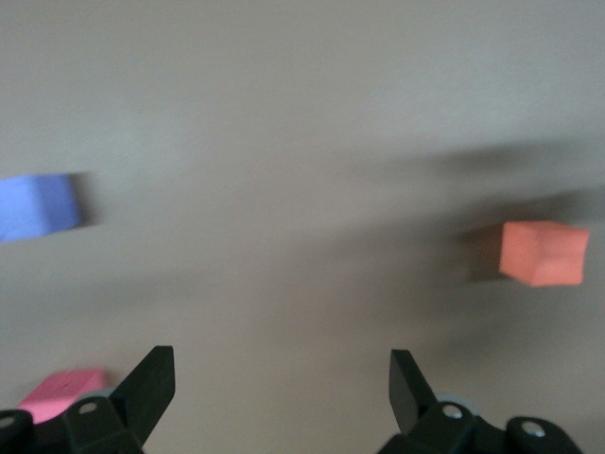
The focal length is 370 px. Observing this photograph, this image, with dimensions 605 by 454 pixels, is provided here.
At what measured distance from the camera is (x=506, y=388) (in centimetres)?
49.0

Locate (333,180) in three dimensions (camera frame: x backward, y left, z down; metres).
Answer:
(-0.419, -0.032, -0.058)

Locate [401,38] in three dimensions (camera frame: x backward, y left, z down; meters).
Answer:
(-0.394, -0.104, -0.209)

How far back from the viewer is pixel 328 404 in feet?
1.561

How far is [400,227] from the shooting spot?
436mm

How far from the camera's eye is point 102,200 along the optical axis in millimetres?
405

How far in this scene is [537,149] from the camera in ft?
1.409

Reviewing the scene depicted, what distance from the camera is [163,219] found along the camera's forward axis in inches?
16.31

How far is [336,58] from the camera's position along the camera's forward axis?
394mm

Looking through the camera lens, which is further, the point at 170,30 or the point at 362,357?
the point at 362,357

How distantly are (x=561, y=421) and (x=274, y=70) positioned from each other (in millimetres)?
598

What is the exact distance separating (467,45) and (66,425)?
1.527 ft

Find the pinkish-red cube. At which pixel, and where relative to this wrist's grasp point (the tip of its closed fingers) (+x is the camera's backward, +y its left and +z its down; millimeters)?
(62, 391), offset (-250, 267, 121)

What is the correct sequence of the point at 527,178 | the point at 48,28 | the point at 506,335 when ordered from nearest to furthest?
the point at 48,28 → the point at 527,178 → the point at 506,335

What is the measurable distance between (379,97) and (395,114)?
2.6cm

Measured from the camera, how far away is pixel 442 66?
1.323 ft

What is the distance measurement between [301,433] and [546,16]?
57.8cm

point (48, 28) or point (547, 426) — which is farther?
point (48, 28)
